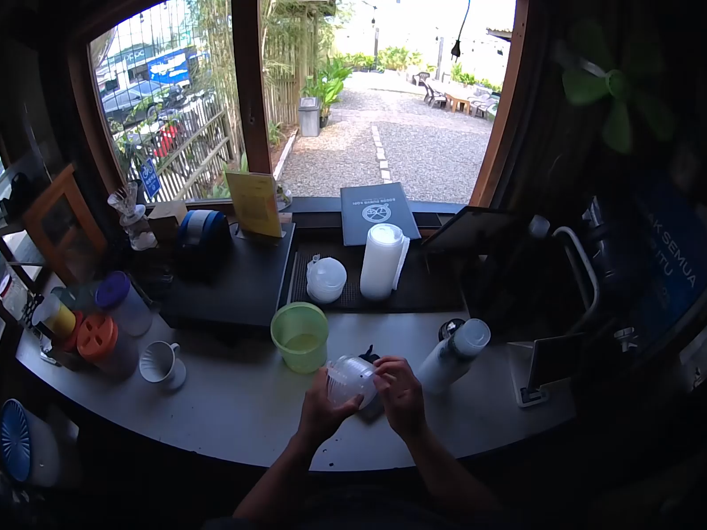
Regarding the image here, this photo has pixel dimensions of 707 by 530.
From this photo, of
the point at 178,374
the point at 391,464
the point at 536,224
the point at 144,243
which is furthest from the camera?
the point at 144,243

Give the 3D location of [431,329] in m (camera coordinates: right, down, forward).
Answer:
(0.247, 0.204, 0.823)

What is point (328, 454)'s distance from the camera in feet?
1.586

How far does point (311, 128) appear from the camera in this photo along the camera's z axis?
155.20 inches

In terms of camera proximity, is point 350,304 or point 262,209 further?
point 350,304

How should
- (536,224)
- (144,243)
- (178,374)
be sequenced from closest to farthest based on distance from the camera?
(178,374)
(536,224)
(144,243)

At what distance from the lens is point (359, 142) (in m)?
4.000

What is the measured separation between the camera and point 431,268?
850 mm

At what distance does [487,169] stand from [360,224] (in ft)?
1.508

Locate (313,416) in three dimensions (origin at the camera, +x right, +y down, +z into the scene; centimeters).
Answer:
(-6.0, 23.6, 37.4)

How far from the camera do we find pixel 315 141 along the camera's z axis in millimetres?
4031

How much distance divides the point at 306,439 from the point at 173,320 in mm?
552

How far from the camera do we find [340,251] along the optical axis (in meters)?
0.801

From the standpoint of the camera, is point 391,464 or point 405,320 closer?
point 391,464

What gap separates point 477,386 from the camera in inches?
23.53

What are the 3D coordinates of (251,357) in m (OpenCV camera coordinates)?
(-0.254, 0.234, 0.623)

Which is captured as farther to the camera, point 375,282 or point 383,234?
point 375,282

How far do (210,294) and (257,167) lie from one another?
1.359ft

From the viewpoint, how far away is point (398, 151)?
3.960 metres

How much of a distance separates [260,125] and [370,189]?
0.485 metres

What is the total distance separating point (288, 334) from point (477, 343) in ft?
1.466

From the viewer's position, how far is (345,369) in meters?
0.410

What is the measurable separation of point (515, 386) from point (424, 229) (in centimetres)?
58.6
